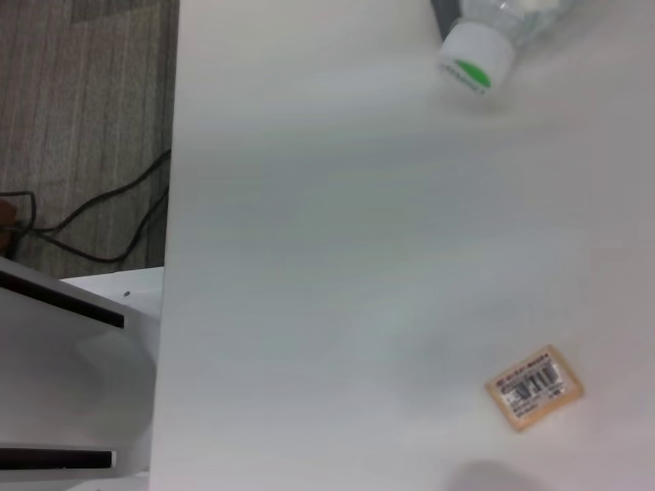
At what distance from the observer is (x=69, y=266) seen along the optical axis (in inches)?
49.51

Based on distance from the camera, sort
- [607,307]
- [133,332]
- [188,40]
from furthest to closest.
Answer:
[133,332] > [188,40] > [607,307]

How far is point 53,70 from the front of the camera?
4.721 ft

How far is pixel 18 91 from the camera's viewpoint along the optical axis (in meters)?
1.447

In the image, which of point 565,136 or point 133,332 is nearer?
point 565,136

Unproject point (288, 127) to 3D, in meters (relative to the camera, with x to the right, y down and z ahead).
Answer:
(-0.025, -0.065, 0.334)

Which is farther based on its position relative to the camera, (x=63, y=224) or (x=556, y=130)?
(x=63, y=224)

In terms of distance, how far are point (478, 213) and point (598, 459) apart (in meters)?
0.115

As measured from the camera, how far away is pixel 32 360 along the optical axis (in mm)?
567

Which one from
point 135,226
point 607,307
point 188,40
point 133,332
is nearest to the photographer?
point 607,307

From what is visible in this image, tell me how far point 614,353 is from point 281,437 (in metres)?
0.147

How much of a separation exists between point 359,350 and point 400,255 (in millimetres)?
49

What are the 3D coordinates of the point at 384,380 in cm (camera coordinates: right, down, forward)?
(2.2, 6.0, 27.8)

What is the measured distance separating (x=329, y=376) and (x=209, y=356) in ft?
0.204

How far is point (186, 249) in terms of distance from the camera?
1.073 feet

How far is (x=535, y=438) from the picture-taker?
0.834ft

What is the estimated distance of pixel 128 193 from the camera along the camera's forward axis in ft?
4.181

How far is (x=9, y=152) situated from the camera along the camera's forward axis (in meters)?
1.397

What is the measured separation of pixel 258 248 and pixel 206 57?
12.7cm

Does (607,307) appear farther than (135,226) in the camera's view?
No

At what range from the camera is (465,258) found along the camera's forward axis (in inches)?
11.24

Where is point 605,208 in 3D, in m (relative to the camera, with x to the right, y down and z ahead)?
(0.120, -0.017, 0.276)

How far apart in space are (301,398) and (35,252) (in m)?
1.175
